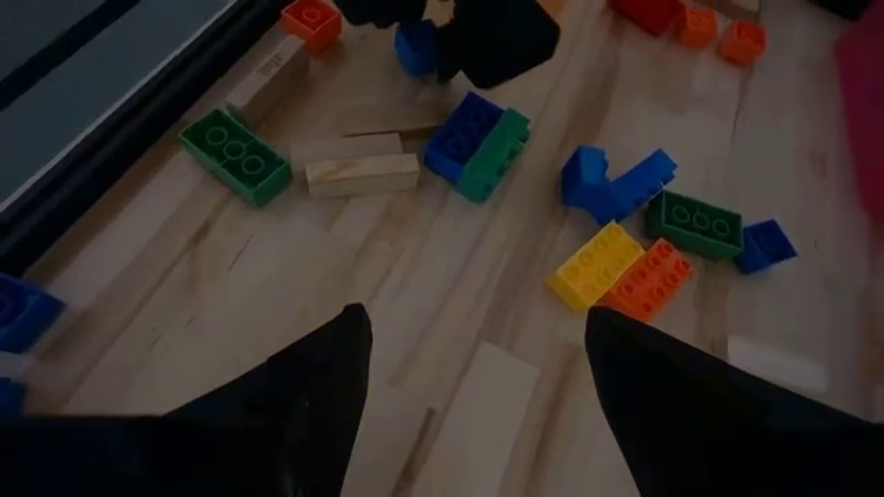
<question>Starting from the middle of the photo, should the arm slide right or left to touch the plastic brick at column 590, row 271?</question>
<answer>Right.</answer>
<question>Turn this picture upside down. Is the green block at column 218, row 140 then on the left or right of the plastic brick at column 590, row 271?</question>
<answer>Right.</answer>
<question>After spinning the image half a turn, is the green block at column 218, row 140 on the left-hand side?</question>
<answer>No.</answer>
<question>Scanning the photo from top to bottom, do you reach the green block at column 218, row 140 before the plastic brick at column 590, row 271?</question>
<answer>Yes.</answer>
